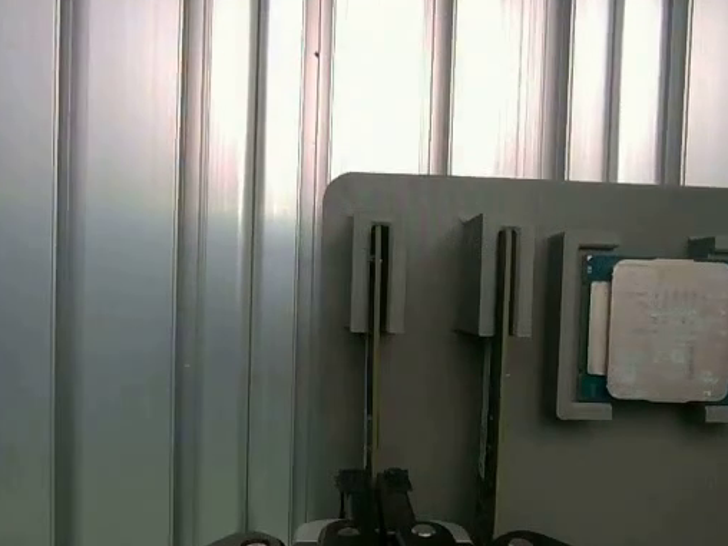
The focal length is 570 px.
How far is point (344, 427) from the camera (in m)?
0.182
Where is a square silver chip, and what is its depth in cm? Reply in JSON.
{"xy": [669, 333], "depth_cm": 17.0}
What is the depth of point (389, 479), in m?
0.145
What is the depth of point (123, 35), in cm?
18.4
